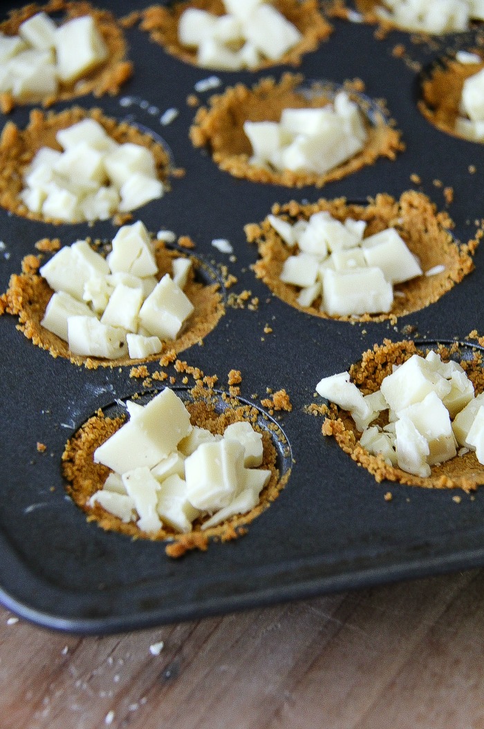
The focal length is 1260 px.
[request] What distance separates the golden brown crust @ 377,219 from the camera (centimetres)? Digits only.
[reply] 31.7
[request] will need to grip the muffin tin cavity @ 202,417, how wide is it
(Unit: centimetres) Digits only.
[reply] 4.8
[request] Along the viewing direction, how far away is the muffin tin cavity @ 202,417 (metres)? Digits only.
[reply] 0.274
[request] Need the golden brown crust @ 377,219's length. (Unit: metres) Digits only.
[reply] 0.055
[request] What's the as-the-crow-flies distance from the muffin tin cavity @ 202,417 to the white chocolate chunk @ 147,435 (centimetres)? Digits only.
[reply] 2.0
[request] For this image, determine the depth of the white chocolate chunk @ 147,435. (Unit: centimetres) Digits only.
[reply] 25.7
